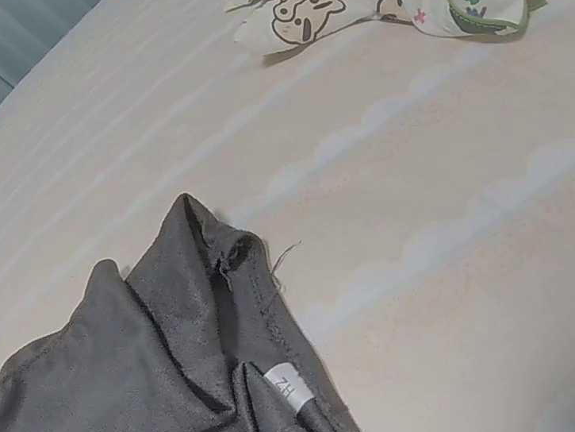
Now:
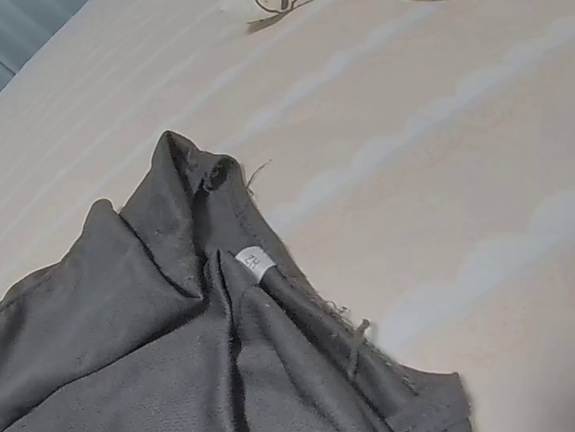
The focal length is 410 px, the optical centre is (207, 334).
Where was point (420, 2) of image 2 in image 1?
[470, 44]
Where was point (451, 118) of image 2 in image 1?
[523, 210]
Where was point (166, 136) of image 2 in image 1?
[183, 200]
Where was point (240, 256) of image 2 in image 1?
[271, 376]
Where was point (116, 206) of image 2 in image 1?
[122, 270]
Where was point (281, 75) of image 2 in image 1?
[307, 125]
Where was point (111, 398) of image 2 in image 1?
out of view
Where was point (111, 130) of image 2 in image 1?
[110, 171]
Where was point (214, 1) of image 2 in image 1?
[222, 23]
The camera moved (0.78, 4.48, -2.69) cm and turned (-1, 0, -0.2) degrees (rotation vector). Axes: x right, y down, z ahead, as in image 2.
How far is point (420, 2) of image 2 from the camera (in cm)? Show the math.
Same point in image 1: (470, 44)
Lens distortion: too large to triangulate
Estimated depth ≈ 17.9 cm
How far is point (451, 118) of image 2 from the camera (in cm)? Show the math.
Same point in image 1: (523, 210)
Lens distortion: too large to triangulate
Estimated depth ≈ 14.2 cm
